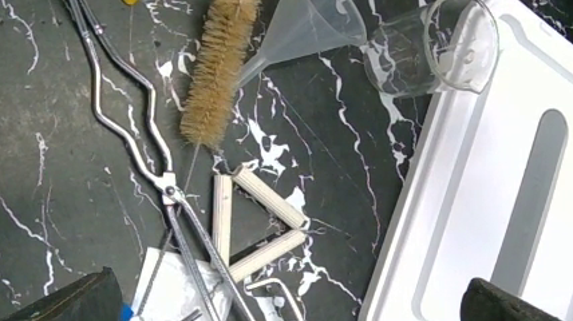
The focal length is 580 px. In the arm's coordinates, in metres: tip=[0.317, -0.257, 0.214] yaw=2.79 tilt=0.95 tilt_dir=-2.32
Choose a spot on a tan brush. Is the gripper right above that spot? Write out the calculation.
Tan brush: pixel (236, 3)
Where the gripper would land: (120, 239)
Gap right in the picture ≈ 0.056 m
Gap up in the picture ≈ 0.130 m
Picture right, in the arm's axes = (cos(yaw), sin(yaw)) = (cos(2.79), sin(2.79)) = (-0.939, 0.344)
Picture up, in the arm's axes = (-sin(yaw), cos(yaw)) = (-0.344, -0.939)
Move = gap right * picture right + gap up * picture up = 0.056 * (-0.939, 0.344) + 0.130 * (-0.344, -0.939) = (-0.097, -0.103) m
New position = tip + move = (0.317, -0.257) + (-0.097, -0.103) = (0.220, -0.360) m
Length of the move = sqrt((-0.097)^2 + (-0.103)^2) = 0.141 m
Lined up (within 0.02 m)? 0.141 >= 0.02, so no
